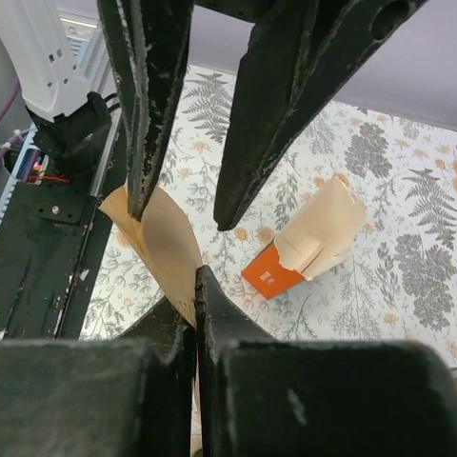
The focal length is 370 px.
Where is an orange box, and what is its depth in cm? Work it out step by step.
Position in the image: (266, 275)
Opposite edges: (256, 257), (285, 289)
Size in the image = sqrt((285 - 256)^2 + (289 - 257)^2) = 43 px
Physical size ≈ 5.3 cm
Depth = focal length * physical size / size in the image = 370 * 5.3 / 43 = 45.6 cm
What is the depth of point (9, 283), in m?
0.480
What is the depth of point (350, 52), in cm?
9.3
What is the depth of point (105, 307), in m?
0.491
